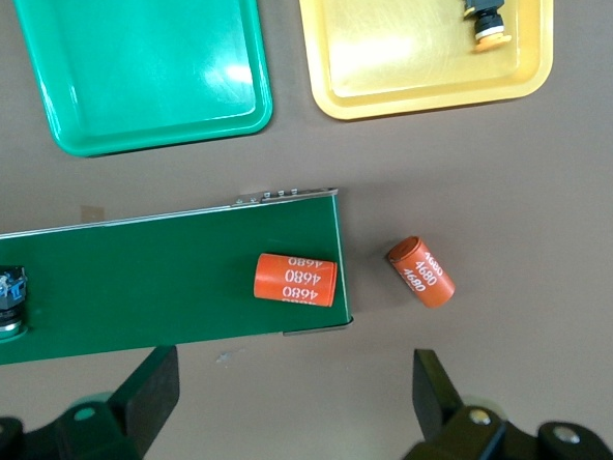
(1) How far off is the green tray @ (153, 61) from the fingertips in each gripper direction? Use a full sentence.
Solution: Getting the fingertips onto the green tray @ (153, 61) requires moving 0.183 m to the left, 0.198 m up and 0.319 m forward.
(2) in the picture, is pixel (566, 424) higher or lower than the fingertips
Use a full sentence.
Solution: In the picture, pixel (566, 424) appears lower than the fingertips.
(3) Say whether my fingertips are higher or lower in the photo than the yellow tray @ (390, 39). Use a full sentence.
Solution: In the photo, the fingertips appear lower than the yellow tray @ (390, 39).
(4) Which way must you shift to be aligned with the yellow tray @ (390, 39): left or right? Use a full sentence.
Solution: To reach the yellow tray @ (390, 39), the hand has to go right.
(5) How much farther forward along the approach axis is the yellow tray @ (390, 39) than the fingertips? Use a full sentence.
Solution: Looking down the gripper's axis, the fingertips are behind the yellow tray @ (390, 39) by 0.314 m.
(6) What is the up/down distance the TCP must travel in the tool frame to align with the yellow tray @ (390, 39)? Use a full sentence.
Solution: In the tool frame, the up-or-down offset from the tool line to the yellow tray @ (390, 39) is 0.221 m up.
